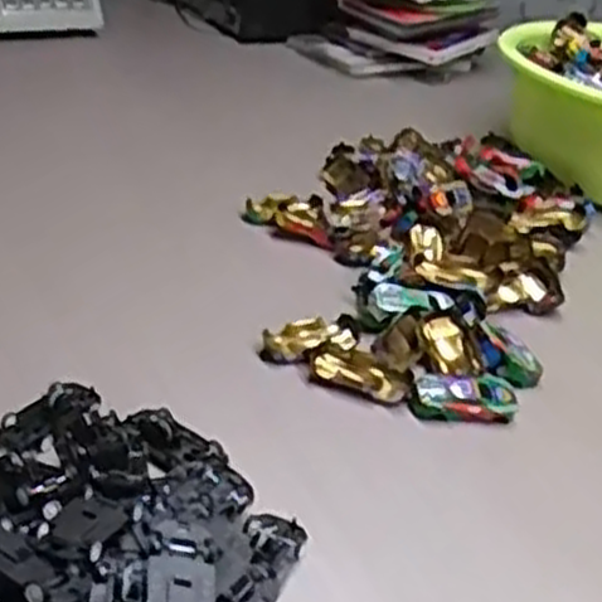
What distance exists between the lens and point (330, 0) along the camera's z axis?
4.176 ft

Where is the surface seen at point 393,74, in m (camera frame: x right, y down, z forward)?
(0.114, -0.281, 1.229)

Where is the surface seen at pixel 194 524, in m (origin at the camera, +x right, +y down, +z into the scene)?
(-0.048, 0.101, 0.441)

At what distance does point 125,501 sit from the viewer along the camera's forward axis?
1.538 ft

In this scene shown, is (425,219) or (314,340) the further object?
(425,219)

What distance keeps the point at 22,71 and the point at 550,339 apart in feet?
2.501

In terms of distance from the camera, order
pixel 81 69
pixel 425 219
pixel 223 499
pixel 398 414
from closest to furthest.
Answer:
pixel 223 499, pixel 398 414, pixel 425 219, pixel 81 69

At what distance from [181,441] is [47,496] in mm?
92

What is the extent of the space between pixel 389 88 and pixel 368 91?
2.7 cm

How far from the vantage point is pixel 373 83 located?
122.6 centimetres

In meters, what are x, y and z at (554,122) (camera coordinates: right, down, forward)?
(0.228, -0.161, 0.903)

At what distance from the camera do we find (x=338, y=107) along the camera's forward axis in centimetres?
121.7

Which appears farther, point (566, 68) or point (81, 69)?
point (81, 69)

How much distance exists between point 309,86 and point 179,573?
34.79 inches

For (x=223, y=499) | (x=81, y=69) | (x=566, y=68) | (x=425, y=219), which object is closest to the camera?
(x=223, y=499)

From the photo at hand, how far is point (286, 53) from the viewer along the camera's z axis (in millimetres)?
1214

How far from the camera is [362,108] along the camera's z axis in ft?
4.011

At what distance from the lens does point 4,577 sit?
406mm

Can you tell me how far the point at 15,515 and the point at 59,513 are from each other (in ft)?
0.067

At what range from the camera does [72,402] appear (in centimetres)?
54.6

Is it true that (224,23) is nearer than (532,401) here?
No

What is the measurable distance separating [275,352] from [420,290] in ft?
0.413

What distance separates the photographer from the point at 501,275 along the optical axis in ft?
2.397
